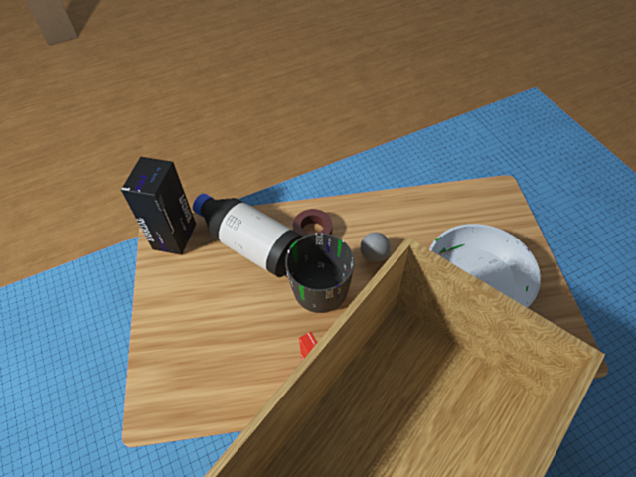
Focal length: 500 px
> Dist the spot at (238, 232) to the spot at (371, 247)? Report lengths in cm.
16.7 cm
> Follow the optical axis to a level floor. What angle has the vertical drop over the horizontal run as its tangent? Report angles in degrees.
55°
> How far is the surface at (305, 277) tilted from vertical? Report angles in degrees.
90°
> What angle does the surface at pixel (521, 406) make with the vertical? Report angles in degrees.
90°
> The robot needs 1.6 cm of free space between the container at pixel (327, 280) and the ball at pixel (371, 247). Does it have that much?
yes
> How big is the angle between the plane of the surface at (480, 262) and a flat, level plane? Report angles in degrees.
0°
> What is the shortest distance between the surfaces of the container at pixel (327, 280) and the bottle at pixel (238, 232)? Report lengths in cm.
0.8 cm
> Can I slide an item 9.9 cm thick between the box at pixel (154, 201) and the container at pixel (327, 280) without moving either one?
yes
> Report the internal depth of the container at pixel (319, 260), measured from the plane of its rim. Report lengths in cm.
5.7 cm
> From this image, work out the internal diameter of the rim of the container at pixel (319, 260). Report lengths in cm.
7.7 cm
